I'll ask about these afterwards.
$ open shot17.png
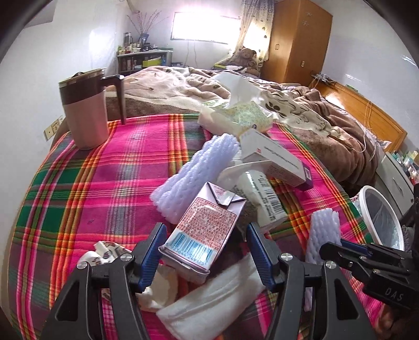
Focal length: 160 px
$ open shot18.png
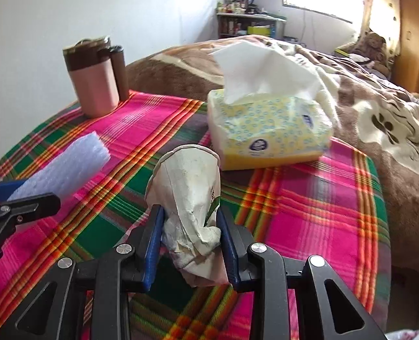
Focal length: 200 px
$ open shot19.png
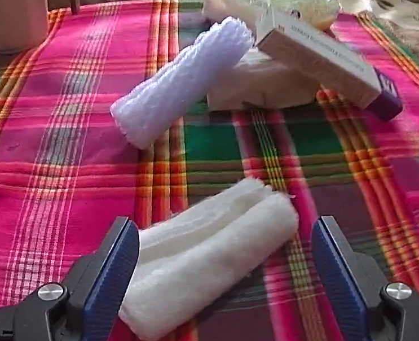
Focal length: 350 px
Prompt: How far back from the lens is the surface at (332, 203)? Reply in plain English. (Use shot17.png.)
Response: From where the picture was taken, the surface at (332, 203) is about 20.8 centimetres away.

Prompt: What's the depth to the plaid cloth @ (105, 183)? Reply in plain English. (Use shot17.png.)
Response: The plaid cloth @ (105, 183) has a depth from the camera of 17.7 centimetres.

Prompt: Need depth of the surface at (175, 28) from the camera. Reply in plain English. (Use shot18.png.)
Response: Looking through the camera, the surface at (175, 28) is about 138.4 centimetres away.

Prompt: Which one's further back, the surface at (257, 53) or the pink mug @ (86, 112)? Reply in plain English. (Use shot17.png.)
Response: From the camera's viewpoint, the farther of the surface at (257, 53) and the pink mug @ (86, 112) is the surface at (257, 53).

